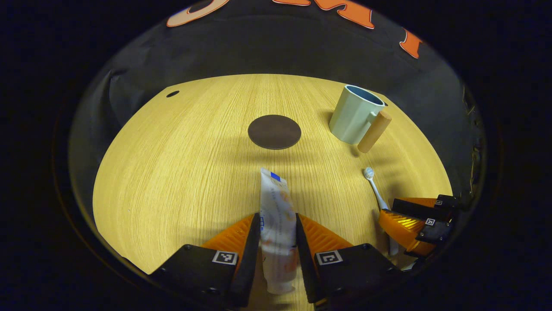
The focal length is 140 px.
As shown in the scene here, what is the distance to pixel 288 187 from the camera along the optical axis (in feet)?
0.53

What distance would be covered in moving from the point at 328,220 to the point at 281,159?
108 mm

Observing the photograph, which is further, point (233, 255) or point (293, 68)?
point (293, 68)

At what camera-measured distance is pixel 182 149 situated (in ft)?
0.60

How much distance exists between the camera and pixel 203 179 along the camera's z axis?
0.16m

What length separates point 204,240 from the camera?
0.370 feet

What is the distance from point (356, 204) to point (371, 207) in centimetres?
3.0

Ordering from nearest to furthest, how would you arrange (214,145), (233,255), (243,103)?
(233,255), (214,145), (243,103)

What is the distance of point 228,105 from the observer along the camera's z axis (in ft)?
0.86

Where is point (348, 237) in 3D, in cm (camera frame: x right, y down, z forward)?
(8.7, 10.8, 12.5)

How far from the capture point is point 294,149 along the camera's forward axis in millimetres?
197

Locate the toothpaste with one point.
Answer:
(277,216)

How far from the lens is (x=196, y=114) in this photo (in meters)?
0.24

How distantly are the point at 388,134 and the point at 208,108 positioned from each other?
422 mm

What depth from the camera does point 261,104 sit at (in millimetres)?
267

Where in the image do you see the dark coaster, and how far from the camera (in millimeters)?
(274,132), 214 millimeters

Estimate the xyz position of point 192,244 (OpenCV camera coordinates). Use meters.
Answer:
(-0.096, 0.112, 0.107)

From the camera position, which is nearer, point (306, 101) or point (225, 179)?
point (225, 179)

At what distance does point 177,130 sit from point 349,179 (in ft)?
1.01
